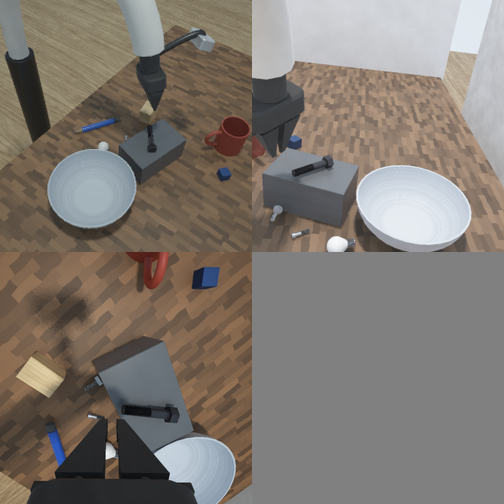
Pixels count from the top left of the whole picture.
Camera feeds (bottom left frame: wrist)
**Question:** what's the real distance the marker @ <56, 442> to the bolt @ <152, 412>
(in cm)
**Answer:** Roughly 16.3 cm.

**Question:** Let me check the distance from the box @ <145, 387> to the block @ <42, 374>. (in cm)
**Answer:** Roughly 12.6 cm.

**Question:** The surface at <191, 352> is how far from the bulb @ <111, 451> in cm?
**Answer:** Roughly 20.6 cm.

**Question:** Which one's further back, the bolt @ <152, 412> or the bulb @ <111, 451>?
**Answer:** The bulb.

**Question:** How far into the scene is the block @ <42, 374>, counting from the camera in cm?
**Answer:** Roughly 20.9 cm.

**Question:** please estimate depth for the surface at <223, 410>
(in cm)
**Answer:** Roughly 34.9 cm.

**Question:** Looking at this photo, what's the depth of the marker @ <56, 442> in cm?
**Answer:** Roughly 26.9 cm.

